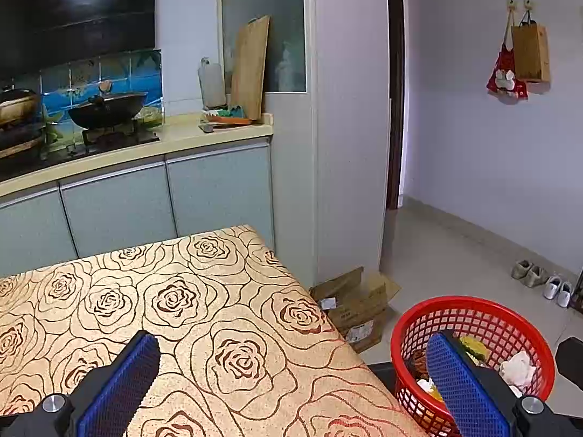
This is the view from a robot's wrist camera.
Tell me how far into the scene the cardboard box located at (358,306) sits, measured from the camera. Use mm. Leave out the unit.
1109

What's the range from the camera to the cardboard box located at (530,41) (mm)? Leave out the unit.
1173

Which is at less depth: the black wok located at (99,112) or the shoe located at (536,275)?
black wok

